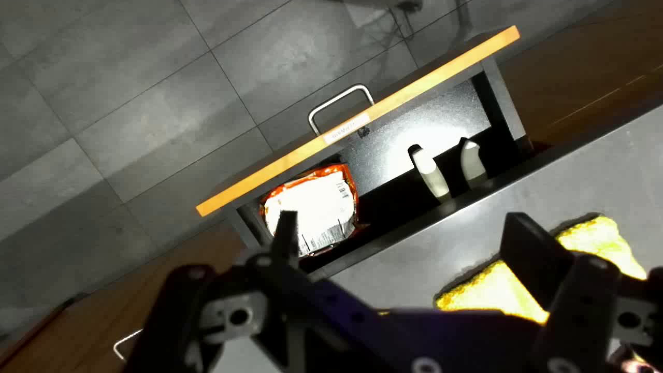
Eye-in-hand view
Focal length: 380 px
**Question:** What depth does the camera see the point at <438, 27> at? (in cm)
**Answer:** 137.5 centimetres

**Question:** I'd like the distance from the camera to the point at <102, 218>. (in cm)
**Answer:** 155.2 centimetres

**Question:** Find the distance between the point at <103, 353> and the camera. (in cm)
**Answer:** 98.8 centimetres

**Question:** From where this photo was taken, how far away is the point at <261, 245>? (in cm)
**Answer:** 65.9 centimetres

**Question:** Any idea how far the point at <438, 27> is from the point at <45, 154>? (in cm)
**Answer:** 156.9 centimetres

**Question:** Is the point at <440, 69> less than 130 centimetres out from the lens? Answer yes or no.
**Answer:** yes

